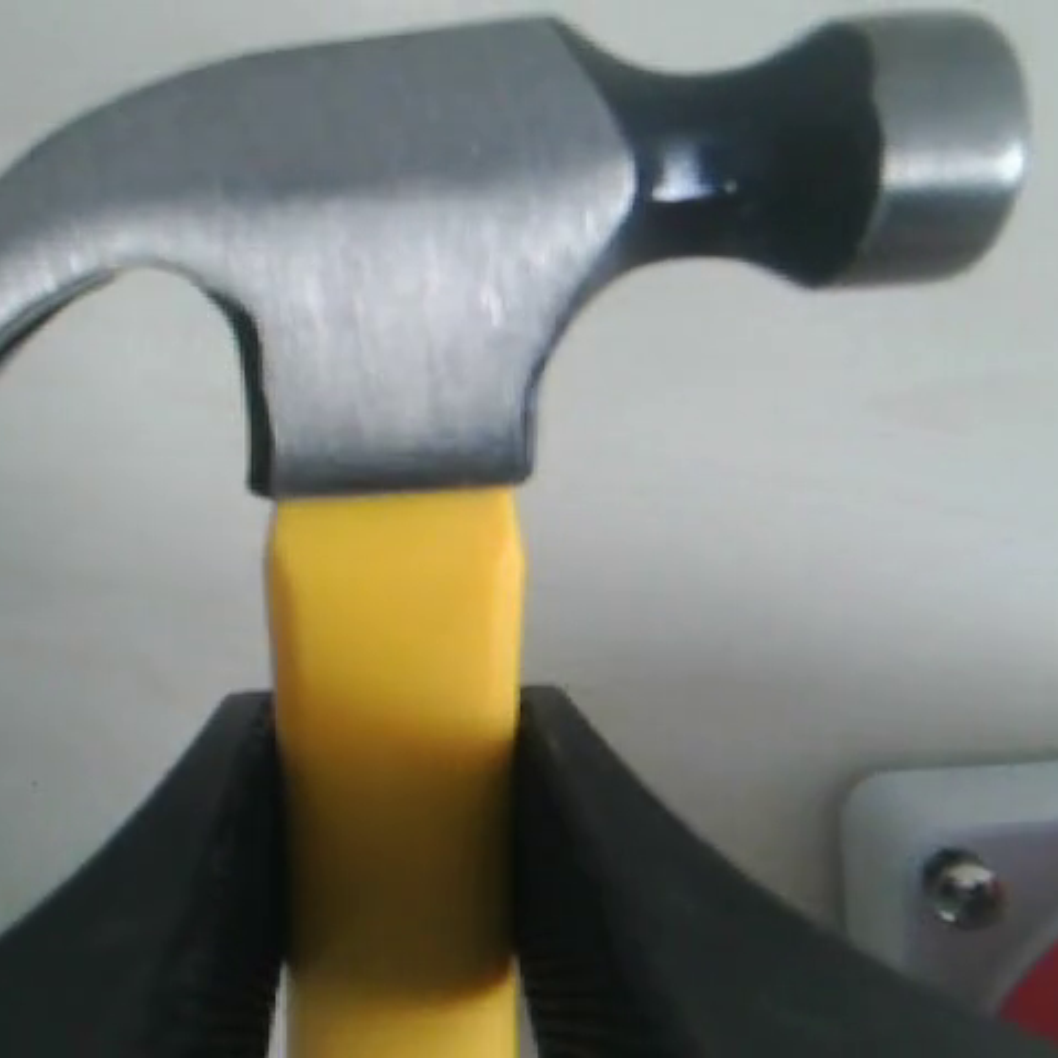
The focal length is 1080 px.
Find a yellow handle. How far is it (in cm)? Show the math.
Location: (395, 589)
Endpoints: (285, 773), (508, 773)
Span in the image = 508 - 285 = 223 px
Physical span ~ 2.0 cm
Depth = focal length * physical span / span in the image = 1080 * 2.0 / 223 = 9.7 cm
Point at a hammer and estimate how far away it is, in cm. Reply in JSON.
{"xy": [400, 210], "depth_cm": 8.3}
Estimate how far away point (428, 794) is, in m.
0.10
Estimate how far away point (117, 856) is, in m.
0.08
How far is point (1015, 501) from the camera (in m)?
0.15
